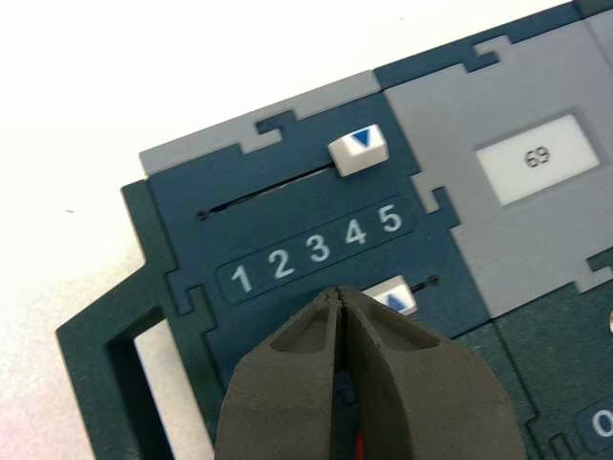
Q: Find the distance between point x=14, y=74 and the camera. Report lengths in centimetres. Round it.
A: About 25 cm from the camera.
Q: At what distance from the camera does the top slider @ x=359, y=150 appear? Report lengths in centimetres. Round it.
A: That's 15 cm.
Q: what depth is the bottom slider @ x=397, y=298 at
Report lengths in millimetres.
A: Estimated at 144 mm.
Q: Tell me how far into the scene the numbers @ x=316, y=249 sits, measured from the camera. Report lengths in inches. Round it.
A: I'd estimate 6 in.
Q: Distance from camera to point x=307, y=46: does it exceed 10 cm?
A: yes
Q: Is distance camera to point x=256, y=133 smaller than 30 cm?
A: yes
